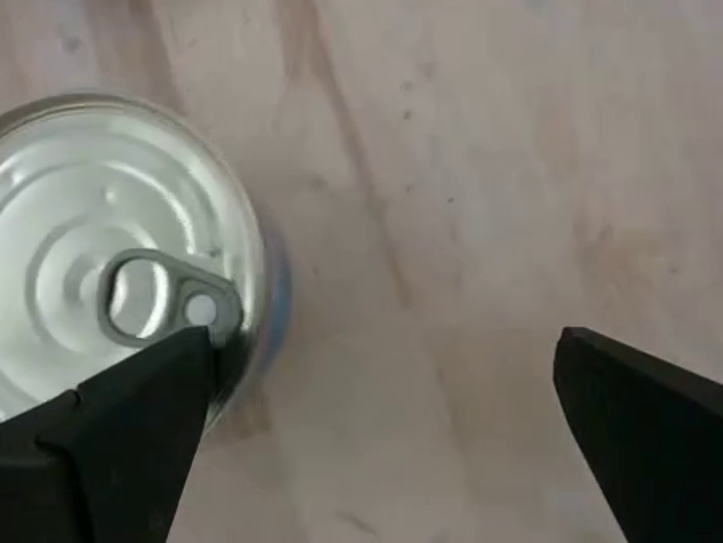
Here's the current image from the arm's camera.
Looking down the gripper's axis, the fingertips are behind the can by 0.6 cm.
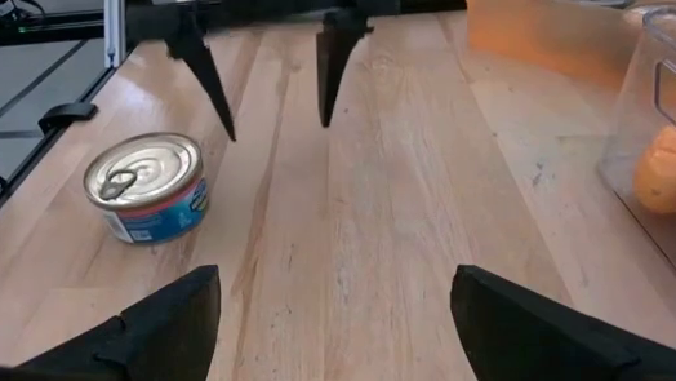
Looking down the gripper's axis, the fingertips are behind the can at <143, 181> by 18.0 cm.
